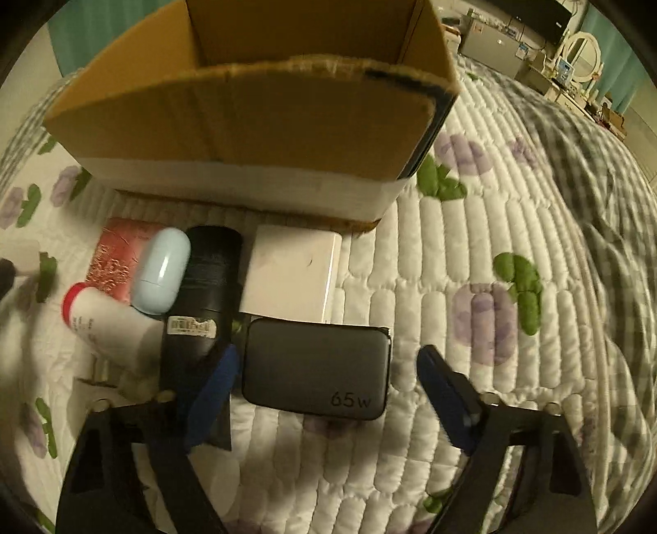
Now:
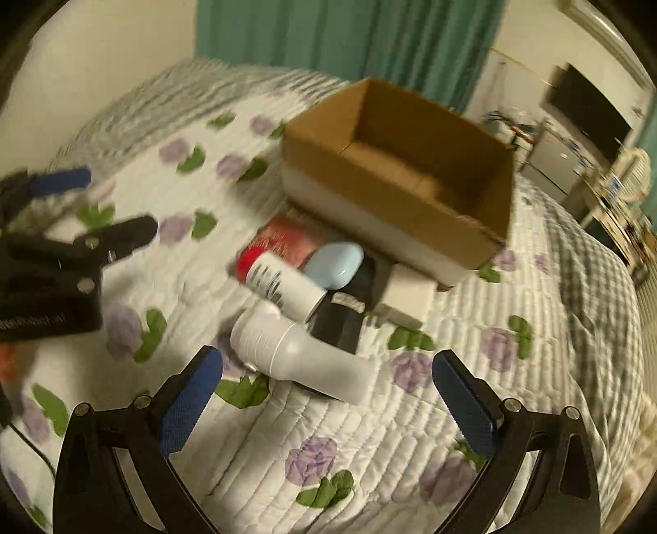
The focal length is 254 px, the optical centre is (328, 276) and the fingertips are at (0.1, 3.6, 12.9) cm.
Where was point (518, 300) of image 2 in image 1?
[504, 225]
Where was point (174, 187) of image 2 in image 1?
[21, 245]
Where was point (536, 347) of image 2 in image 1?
[549, 304]
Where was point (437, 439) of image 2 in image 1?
[395, 497]
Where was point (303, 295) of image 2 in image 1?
[122, 342]
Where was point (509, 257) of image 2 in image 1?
[471, 153]
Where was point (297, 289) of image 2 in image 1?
[115, 334]
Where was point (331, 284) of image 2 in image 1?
[148, 308]
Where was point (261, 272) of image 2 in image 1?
[78, 325]
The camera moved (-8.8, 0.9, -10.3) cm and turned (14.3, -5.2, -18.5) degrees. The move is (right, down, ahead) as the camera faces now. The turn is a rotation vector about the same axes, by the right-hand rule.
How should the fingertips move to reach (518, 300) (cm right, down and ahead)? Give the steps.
Match in image 1: (504, 225)
Lens distortion: too large to triangulate
Depth by eye ≈ 22.2 cm
Right of the camera ≈ 21.0 cm
Down from the camera ≈ 2.7 cm
Offset = (right, down, depth) − fingertips = (21.0, 2.7, 22.2) − (0.1, 3.6, 12.9) = (20.9, -0.9, 9.3) cm
Between the fingers? no
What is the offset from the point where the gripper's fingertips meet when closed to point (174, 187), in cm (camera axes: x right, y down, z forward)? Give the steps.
Match in image 1: (21, 245)
Lens distortion: too large to triangulate
Depth by eye ≈ 23.6 cm
Right of the camera ≈ -17.3 cm
Down from the camera ≈ -9.9 cm
Offset = (right, down, depth) − fingertips = (-17.3, -9.9, 23.6) − (0.1, 3.6, 12.9) = (-17.4, -13.5, 10.7) cm
Between the fingers? no
